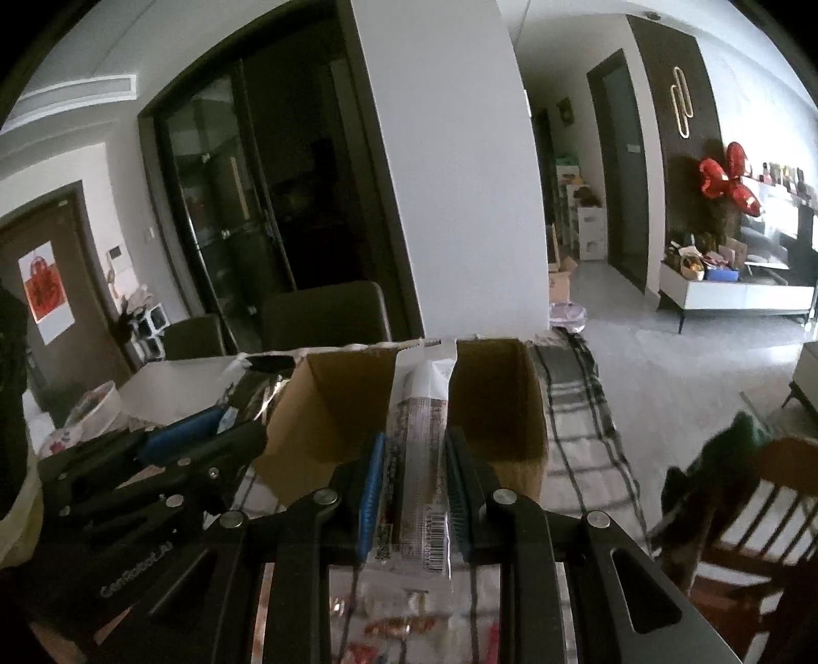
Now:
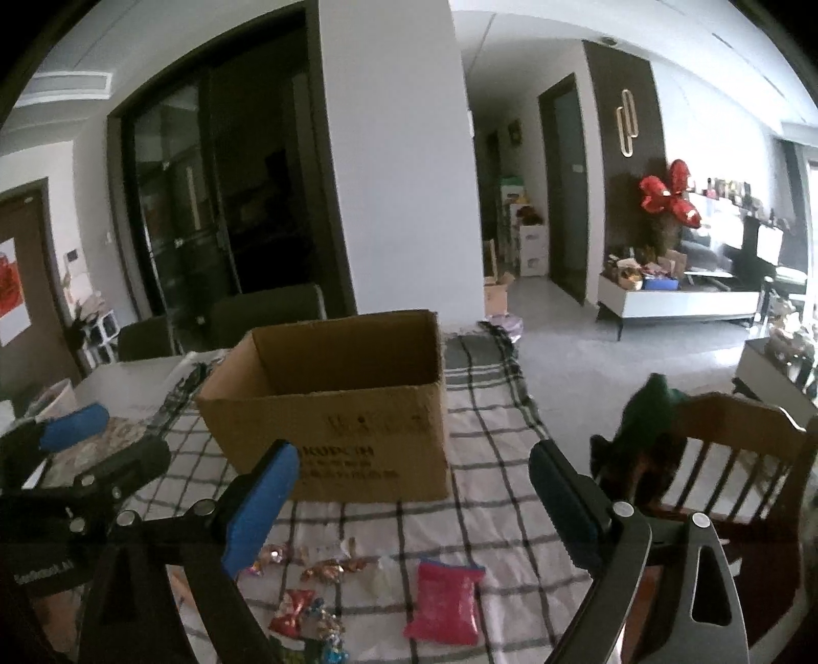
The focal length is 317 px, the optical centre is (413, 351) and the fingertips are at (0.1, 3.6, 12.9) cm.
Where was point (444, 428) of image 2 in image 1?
[539, 494]
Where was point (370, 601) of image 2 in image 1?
[437, 660]
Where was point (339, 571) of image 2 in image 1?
[406, 631]
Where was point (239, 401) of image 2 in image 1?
[300, 441]
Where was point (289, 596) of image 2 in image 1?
[351, 653]
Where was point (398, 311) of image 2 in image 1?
[481, 339]
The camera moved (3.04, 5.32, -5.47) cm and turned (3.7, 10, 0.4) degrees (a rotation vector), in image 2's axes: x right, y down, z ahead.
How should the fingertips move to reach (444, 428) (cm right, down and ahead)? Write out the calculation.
Match in image 1: (539, 494)
Lens distortion: too large to triangulate
Estimated depth ≈ 25.4 cm
Right of the camera = (x - centre x) * depth / focal length = (444 - 413) * 25.4 / 317 = 2.5 cm
Down from the camera = (y - centre y) * depth / focal length = (428 - 351) * 25.4 / 317 = 6.2 cm
From the fingertips = (right, down, depth) - fingertips = (2.5, 6.2, 25.4) - (0.1, 3.6, 12.9) = (2.4, 2.6, 12.5) cm
Between the fingers? no
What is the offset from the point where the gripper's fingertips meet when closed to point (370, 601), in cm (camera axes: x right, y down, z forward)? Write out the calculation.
Match in image 1: (437, 660)
Lens distortion: too large to triangulate
Estimated depth ≈ 20.7 cm
Right of the camera ≈ -3.7 cm
Down from the camera ≈ 21.4 cm
From the fingertips = (right, down, depth) - fingertips = (-3.7, 21.4, 20.7) - (0.1, 3.6, 12.9) = (-3.8, 17.8, 7.8) cm
Between the fingers? no
